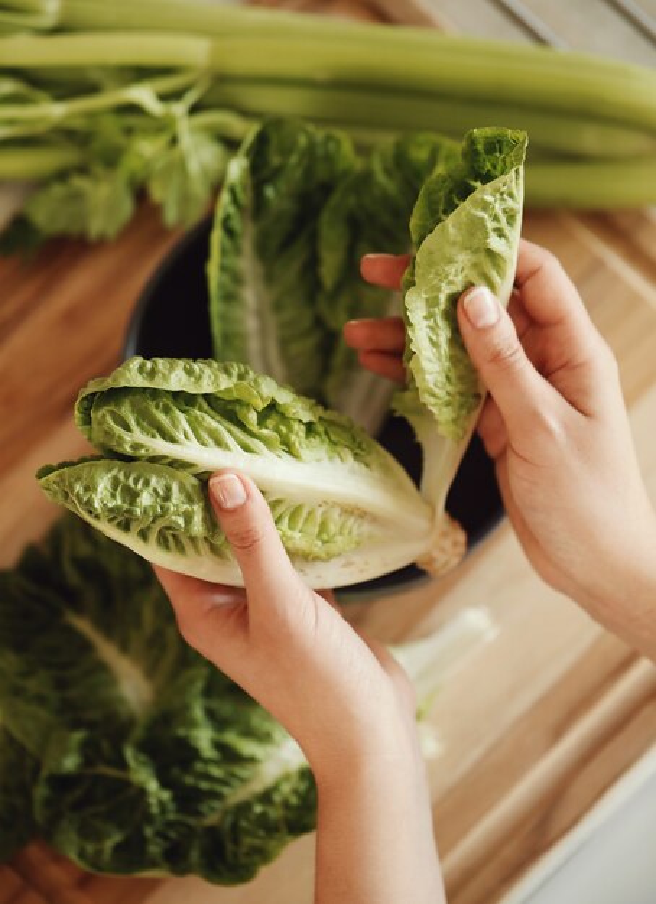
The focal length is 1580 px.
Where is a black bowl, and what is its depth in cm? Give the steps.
Pixel: (191, 338)
Endpoints: (148, 283), (486, 535)
Size in pixels = sqrt((486 - 148)^2 + (535 - 283)^2) = 422 px
True size: about 23.5 cm
Distance = focal length * true size / size in pixels = 1580 * 23.5 / 422 = 88.0 cm
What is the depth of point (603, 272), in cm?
94.2
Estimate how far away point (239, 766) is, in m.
0.858
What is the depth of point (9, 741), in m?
0.904
